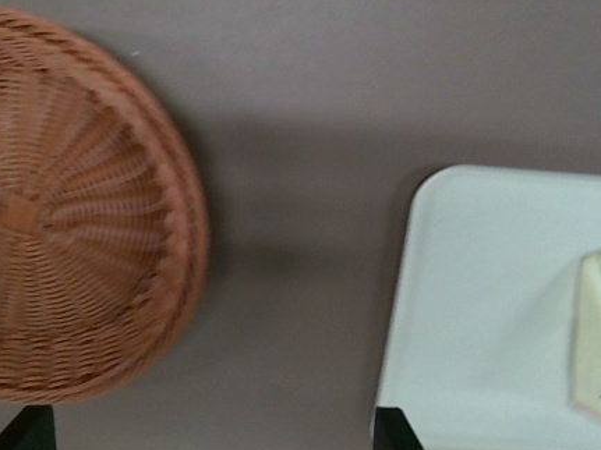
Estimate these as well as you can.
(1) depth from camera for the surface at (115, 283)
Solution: 16.6 inches
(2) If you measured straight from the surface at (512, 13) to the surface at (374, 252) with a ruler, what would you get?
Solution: 7.7 inches
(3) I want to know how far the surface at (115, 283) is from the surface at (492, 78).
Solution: 12.7 inches
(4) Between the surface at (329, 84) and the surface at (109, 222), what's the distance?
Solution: 7.7 inches
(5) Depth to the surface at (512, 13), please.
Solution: 15.2 inches
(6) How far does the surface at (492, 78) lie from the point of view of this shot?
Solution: 15.7 inches
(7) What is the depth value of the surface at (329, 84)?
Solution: 15.6 inches
